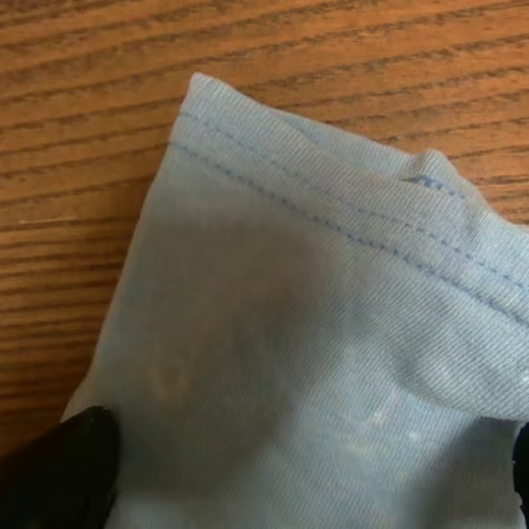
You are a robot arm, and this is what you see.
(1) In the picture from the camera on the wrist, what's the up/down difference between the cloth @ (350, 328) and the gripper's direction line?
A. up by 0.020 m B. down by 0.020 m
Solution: A
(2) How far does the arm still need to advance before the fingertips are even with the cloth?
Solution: 0.008 m
